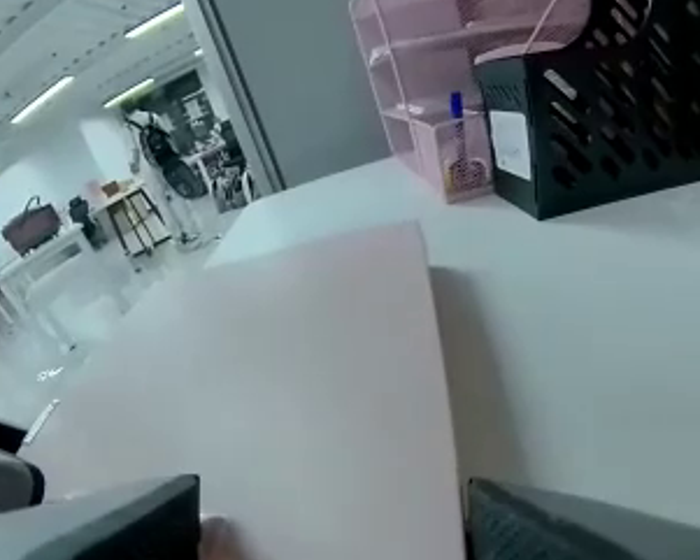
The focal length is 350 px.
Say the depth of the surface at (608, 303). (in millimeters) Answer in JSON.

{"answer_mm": 176}

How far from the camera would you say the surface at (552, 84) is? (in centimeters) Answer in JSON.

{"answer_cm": 22.3}

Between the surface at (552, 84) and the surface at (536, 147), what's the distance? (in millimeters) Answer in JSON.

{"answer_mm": 48}

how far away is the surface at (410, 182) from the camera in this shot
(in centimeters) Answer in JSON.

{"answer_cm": 46.0}

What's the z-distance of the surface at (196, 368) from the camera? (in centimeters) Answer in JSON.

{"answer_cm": 13.2}

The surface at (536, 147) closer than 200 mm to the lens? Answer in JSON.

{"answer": false}

